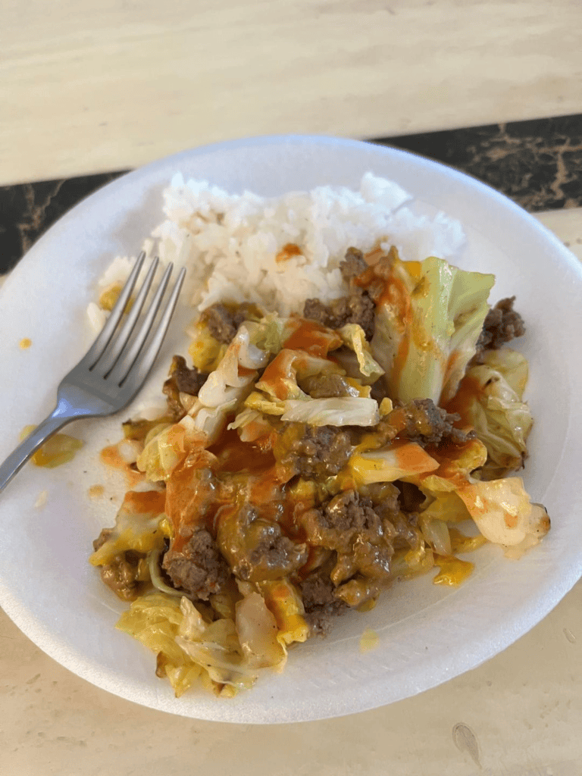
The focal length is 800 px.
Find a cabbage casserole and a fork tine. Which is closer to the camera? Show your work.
Cabbage casserole: pixel (320, 464), depth ≈ 25.9 cm
Fork tine: pixel (155, 342), depth ≈ 31.4 cm
Depths: 25.9 < 31.4
Closer: cabbage casserole
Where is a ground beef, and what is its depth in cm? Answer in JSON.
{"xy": [352, 537], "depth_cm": 25.5}
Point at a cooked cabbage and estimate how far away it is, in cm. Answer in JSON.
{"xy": [428, 327], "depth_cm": 27.9}
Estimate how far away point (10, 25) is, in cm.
43.4
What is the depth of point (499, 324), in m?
0.29
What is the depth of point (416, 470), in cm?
25.9
